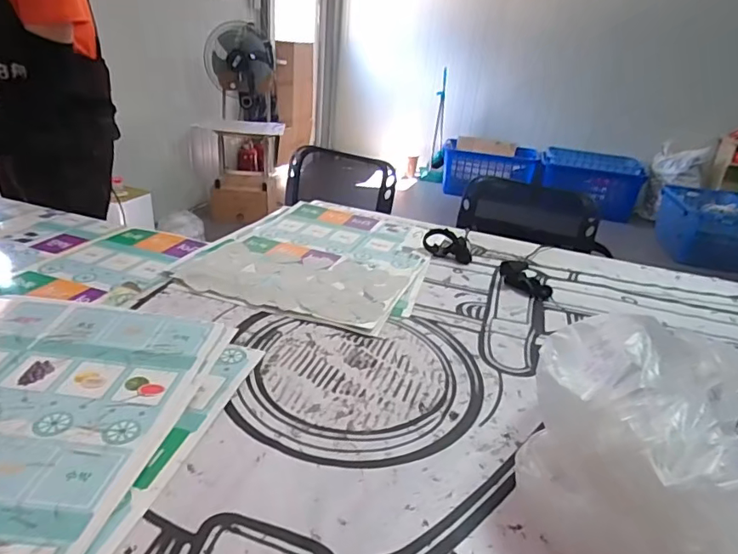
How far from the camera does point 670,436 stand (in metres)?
0.433

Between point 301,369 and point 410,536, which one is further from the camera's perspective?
point 301,369

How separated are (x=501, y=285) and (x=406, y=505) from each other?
22.18 inches

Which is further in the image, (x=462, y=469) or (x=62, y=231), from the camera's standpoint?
(x=62, y=231)

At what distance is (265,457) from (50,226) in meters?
0.821

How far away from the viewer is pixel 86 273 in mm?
904

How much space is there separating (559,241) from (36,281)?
1.418 metres

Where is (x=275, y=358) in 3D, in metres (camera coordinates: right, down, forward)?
(-0.134, 0.115, 0.721)

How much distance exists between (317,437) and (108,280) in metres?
0.524

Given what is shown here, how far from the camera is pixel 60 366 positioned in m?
0.661

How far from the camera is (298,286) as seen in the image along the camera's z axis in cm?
90.1

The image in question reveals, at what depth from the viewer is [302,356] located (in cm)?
73.2

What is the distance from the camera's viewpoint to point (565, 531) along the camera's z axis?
1.570 ft

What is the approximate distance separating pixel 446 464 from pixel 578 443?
0.154 meters

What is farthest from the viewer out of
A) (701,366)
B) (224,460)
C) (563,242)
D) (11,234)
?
(563,242)

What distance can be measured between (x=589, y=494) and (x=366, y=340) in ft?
1.271

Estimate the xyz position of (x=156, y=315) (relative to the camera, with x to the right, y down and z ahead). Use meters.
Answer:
(-0.325, 0.059, 0.778)

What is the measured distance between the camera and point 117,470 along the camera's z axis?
52.4 centimetres

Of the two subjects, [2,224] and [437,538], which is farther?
[2,224]

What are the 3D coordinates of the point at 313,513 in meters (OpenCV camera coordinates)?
(-0.055, 0.234, 0.502)

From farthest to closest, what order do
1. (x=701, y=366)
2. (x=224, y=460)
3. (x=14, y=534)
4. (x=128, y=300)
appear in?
(x=128, y=300) → (x=701, y=366) → (x=224, y=460) → (x=14, y=534)

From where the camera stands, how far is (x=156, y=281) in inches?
34.88

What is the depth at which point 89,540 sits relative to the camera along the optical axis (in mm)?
454
